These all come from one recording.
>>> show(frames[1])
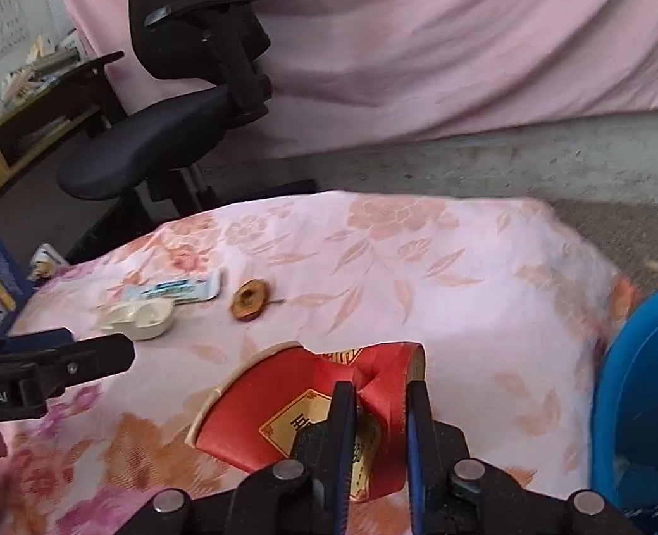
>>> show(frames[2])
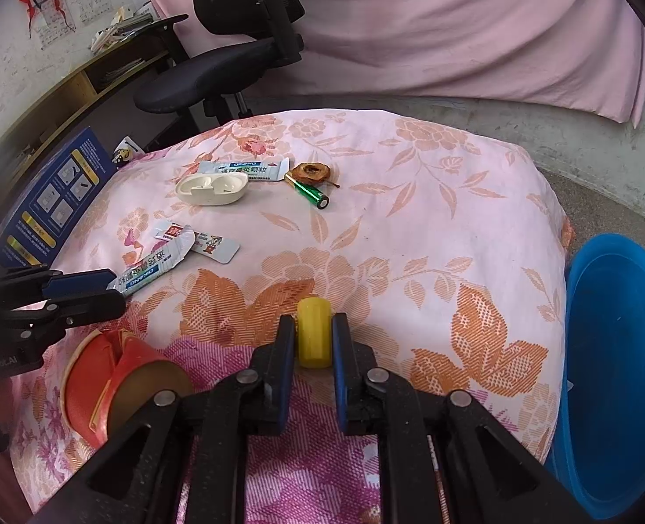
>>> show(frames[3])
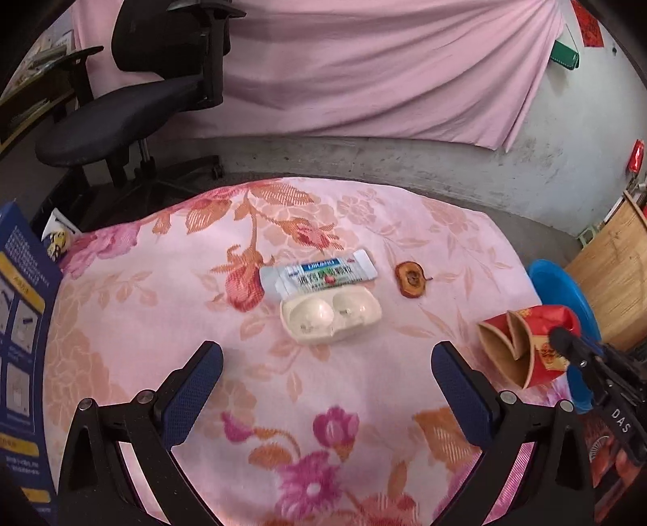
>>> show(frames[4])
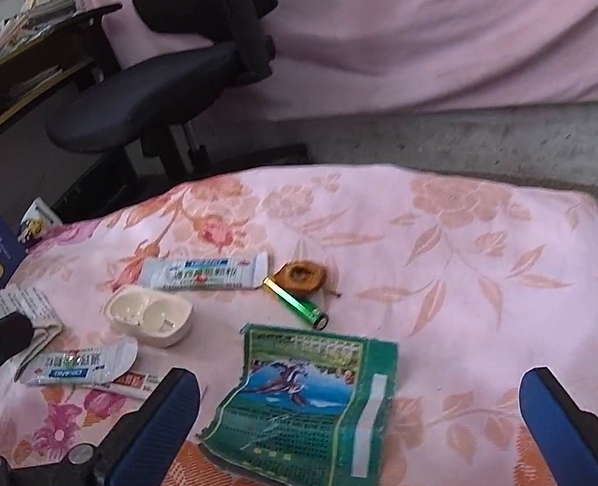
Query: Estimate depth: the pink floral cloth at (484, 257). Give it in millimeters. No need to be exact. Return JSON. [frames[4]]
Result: {"result_mm": 181}
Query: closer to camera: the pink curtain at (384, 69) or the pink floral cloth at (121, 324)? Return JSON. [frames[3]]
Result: {"result": "pink floral cloth"}
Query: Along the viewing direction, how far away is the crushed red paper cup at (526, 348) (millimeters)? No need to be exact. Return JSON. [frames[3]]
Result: {"result_mm": 117}
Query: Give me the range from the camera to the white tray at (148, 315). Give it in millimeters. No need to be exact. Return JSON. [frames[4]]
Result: {"result_mm": 187}
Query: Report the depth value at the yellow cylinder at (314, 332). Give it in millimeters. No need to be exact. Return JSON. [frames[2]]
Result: {"result_mm": 109}
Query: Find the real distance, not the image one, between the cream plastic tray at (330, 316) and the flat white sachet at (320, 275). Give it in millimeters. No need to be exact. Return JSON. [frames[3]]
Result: {"result_mm": 36}
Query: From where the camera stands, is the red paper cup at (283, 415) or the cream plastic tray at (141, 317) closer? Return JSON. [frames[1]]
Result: {"result": "red paper cup"}
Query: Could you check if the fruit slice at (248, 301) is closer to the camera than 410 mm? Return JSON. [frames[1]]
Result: {"result": true}
